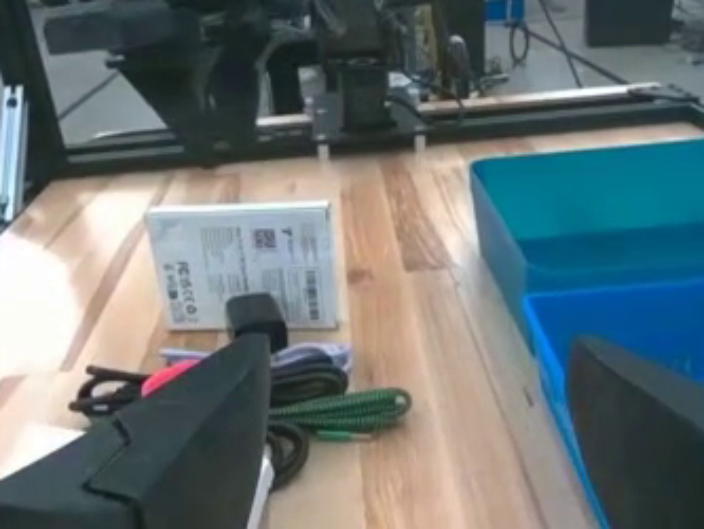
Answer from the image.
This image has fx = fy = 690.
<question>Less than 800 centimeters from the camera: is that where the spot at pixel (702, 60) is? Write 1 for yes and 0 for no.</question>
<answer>1</answer>
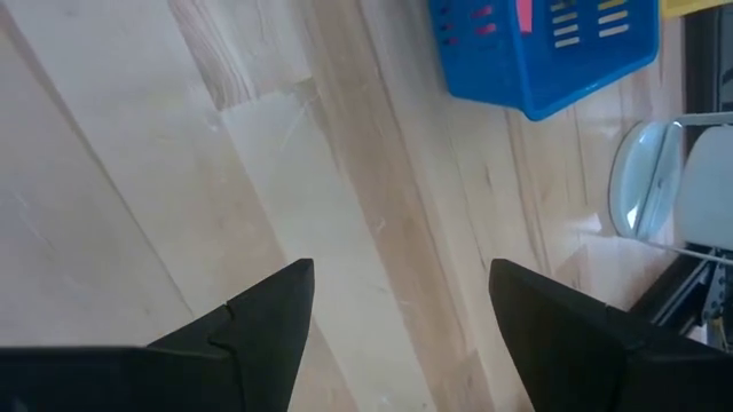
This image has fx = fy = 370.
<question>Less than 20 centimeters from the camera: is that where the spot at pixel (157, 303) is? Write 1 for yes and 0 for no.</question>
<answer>1</answer>
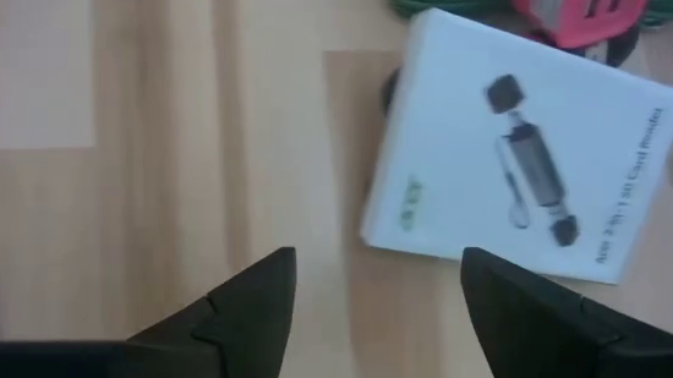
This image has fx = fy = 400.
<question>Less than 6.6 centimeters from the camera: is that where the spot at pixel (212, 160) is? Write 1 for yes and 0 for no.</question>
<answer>0</answer>
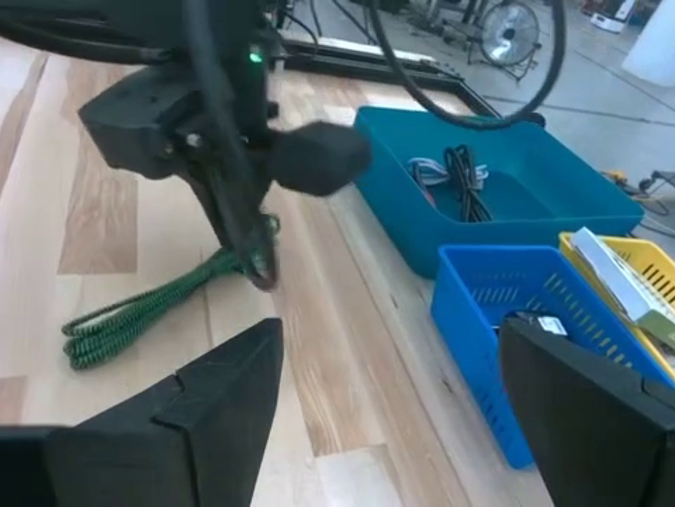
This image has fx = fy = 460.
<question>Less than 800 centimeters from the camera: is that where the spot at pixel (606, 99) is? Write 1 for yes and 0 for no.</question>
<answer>1</answer>
